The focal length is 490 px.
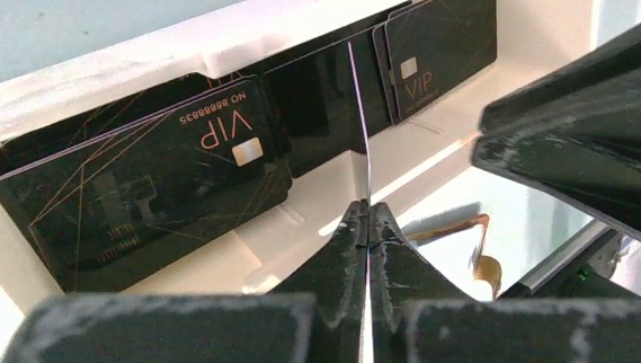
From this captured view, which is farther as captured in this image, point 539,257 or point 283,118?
point 539,257

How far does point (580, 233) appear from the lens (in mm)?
471

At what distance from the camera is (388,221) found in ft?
0.41

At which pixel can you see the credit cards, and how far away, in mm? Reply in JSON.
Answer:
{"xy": [148, 179], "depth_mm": 173}

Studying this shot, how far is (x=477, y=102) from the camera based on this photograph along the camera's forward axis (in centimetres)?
25.8

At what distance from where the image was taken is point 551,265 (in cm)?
44.9

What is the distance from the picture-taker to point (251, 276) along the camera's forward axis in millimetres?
187

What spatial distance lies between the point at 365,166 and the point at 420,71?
0.06m

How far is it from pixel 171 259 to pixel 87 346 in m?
0.16

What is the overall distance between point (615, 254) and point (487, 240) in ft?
0.82

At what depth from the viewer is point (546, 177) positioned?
0.515 ft

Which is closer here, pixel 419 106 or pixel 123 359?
pixel 123 359

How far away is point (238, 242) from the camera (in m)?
0.20

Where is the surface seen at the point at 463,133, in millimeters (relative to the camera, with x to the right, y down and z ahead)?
(72, -24, 236)

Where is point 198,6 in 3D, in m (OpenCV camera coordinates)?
(-0.045, -0.066, 0.183)

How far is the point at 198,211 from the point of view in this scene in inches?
7.42

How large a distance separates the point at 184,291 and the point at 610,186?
15.5 cm

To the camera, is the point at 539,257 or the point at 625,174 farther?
the point at 539,257
